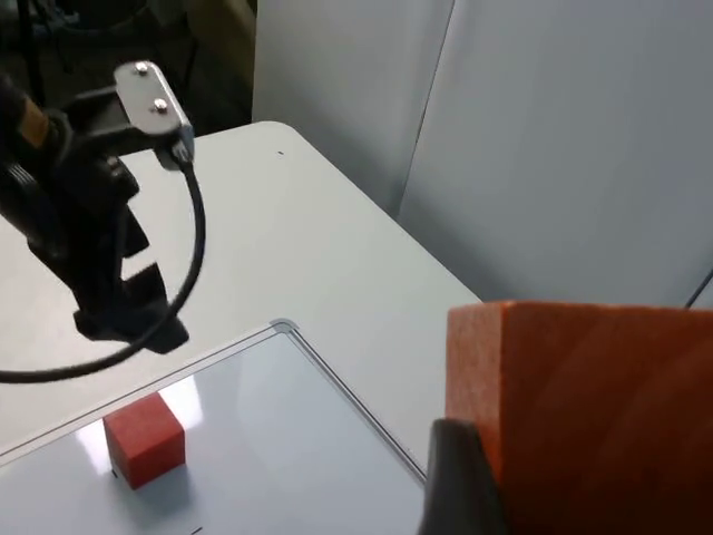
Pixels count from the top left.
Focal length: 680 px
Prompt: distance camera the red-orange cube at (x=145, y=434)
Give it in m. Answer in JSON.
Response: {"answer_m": 0.564}

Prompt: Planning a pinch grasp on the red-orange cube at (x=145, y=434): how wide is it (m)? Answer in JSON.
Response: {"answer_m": 0.066}

